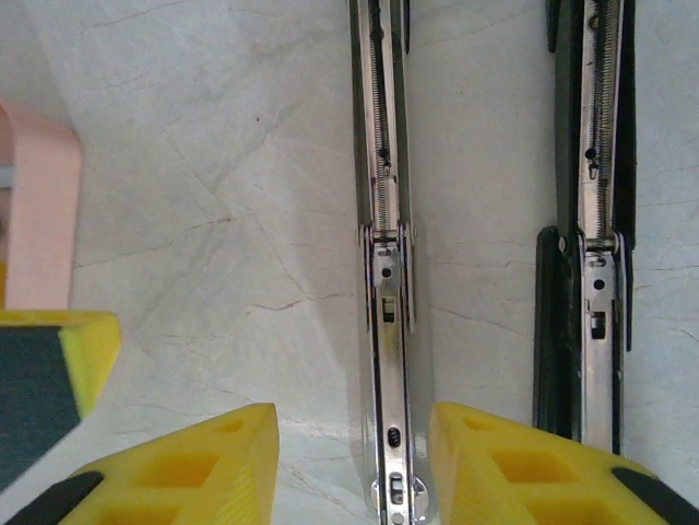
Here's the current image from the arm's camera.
I wonder if pixel (611, 291) is further away from the camera than pixel (250, 153). True or false?
=> false
What depth does the camera see pixel (418, 485) at?
=> 205 mm
Tell me if pixel (281, 189) is nearer to the camera than 300 mm. True or false?
=> true
Report the depth value at pixel (360, 371).
=> 213 mm
500 mm — is pixel (360, 465) closer than that to the camera? True or false?
=> true
How long would a straight line from pixel (360, 371) to pixel (304, 365) be?
=> 29 mm
Give me the direct distance from pixel (360, 465) to pixel (281, 189).
=> 145 mm
